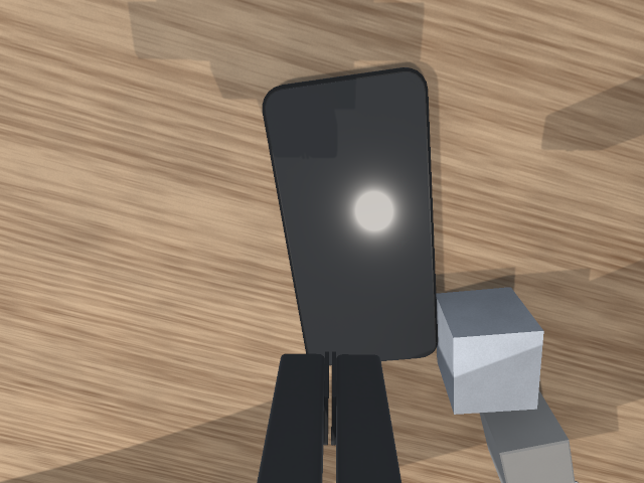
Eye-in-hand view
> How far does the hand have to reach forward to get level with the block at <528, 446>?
0.077 m
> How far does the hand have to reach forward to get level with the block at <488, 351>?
0.079 m
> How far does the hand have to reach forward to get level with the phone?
0.111 m
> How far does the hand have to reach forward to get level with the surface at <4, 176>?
0.122 m
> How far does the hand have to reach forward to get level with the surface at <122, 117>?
0.119 m
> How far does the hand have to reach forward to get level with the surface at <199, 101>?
0.118 m
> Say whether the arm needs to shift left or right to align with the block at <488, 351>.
right
